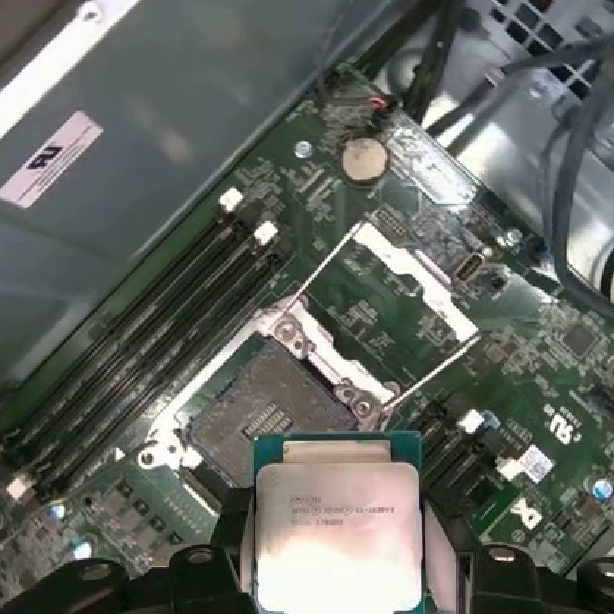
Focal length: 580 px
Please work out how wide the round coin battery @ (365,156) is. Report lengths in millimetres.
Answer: 21
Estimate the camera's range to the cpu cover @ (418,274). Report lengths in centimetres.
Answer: 25.7
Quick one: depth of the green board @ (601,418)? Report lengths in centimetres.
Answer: 25.1
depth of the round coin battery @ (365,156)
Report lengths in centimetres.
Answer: 25.6
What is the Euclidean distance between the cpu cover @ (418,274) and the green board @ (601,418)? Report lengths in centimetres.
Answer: 10.1
